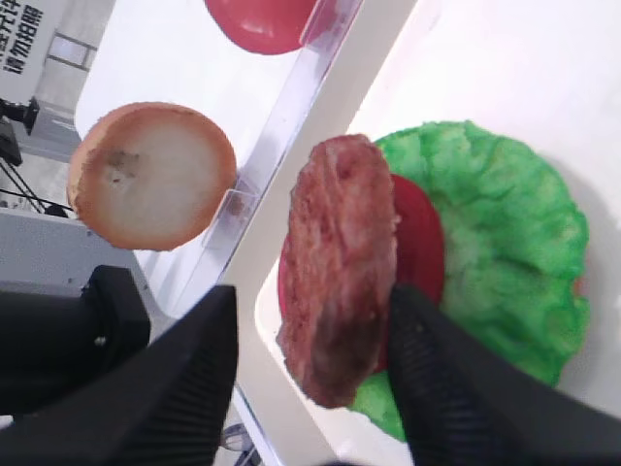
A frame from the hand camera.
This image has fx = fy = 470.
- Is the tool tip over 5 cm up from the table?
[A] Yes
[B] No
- [A]
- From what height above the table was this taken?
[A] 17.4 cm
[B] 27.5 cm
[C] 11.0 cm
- [A]
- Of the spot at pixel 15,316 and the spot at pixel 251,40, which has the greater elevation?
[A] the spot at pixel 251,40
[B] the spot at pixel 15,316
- [B]
